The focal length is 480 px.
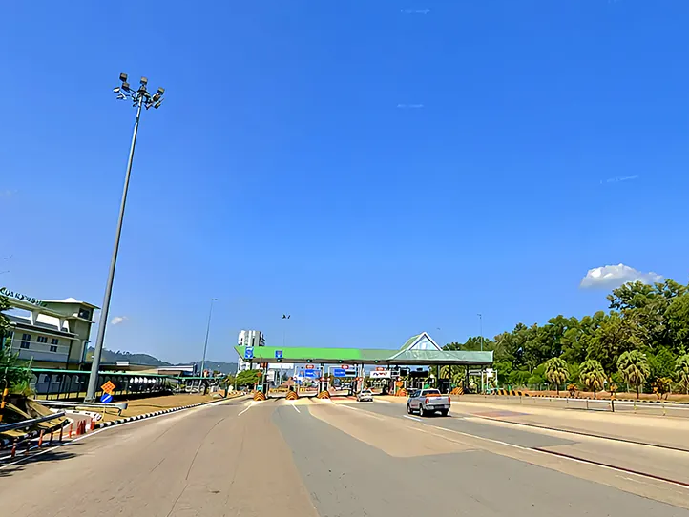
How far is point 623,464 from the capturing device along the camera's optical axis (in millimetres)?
11504

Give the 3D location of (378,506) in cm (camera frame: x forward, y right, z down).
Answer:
(786, 56, 408)

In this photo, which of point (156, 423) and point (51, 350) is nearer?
point (156, 423)

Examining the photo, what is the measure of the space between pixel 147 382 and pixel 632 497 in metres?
77.4

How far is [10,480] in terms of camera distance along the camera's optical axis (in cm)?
983

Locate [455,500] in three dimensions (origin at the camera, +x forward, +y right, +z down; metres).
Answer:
(8.08, 1.89, 4.11)

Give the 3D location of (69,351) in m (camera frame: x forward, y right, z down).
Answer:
(62.04, -35.44, 12.00)

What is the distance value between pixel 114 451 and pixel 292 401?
46.6 m

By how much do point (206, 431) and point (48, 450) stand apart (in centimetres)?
731

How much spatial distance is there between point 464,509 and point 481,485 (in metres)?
1.95

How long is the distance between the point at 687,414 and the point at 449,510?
31.4 metres

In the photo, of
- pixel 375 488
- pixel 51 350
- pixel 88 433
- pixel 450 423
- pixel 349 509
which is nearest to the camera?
pixel 349 509

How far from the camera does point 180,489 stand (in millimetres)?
9106

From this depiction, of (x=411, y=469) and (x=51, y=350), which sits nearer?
(x=411, y=469)

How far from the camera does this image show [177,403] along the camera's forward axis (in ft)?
150

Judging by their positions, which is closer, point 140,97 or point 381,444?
point 381,444

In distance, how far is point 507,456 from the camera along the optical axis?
42.4ft

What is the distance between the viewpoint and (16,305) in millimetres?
52228

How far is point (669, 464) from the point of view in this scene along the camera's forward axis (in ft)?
38.0

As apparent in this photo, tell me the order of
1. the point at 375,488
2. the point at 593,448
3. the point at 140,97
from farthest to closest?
the point at 140,97 → the point at 593,448 → the point at 375,488

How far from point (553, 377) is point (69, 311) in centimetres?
6681

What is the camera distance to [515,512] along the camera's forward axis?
24.0 ft

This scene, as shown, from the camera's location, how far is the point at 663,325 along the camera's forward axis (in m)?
76.4
